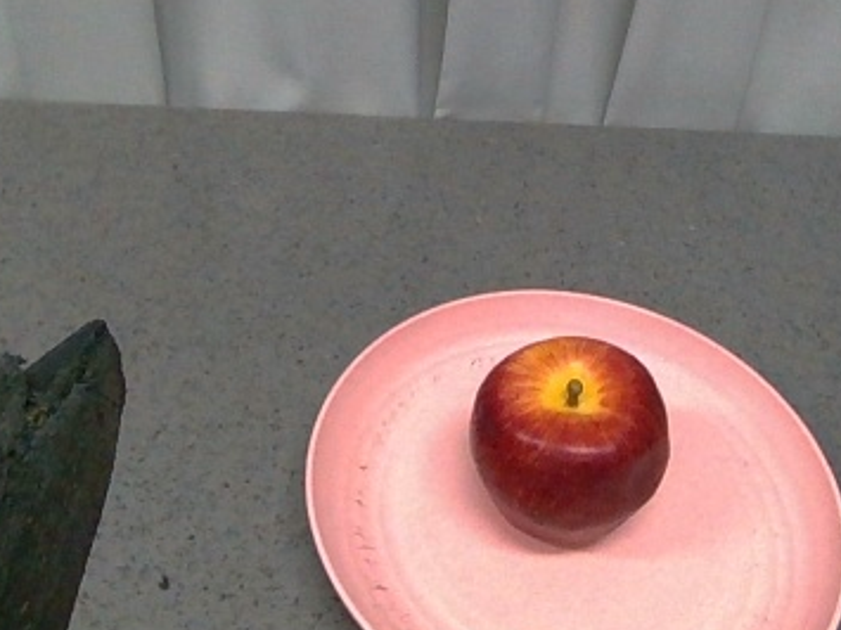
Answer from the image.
Jaw opening for the apple at column 569, row 439? I need it in inches.
Answer:
Just about 3.1 in.
